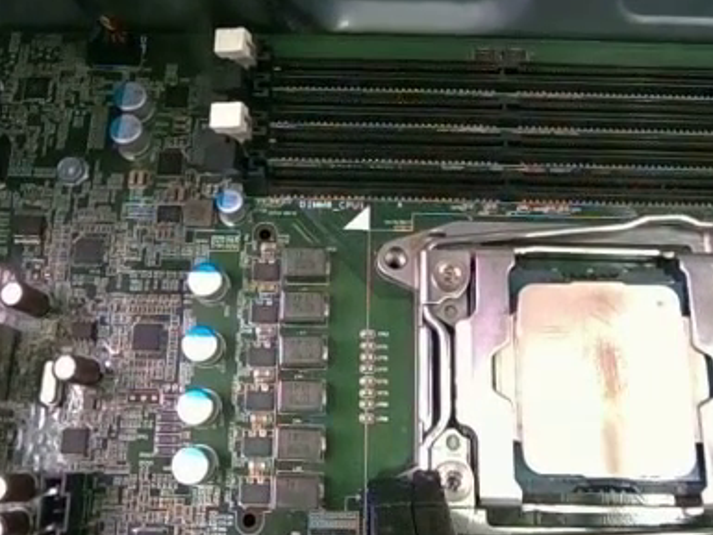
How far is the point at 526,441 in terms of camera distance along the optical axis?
0.535 ft

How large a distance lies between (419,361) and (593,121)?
76mm

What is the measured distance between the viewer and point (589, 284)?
0.559ft

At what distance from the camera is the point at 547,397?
165mm

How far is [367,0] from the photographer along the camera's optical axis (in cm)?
19.0

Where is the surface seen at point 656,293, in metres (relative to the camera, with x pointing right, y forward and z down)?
(0.070, 0.170, 0.006)

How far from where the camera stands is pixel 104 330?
0.574 ft

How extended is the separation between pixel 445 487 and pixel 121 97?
0.396 feet

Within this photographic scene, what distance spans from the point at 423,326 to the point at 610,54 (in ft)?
0.29

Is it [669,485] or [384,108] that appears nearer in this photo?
[669,485]

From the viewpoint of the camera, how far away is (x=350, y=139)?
18.4 centimetres

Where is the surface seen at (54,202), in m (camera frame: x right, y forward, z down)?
(-0.075, 0.182, -0.016)

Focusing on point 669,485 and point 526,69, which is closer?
point 669,485

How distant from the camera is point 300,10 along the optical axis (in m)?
0.19

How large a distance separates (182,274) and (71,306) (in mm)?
27

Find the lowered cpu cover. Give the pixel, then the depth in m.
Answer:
(445,382), 0.168 m

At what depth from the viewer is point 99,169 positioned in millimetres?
185
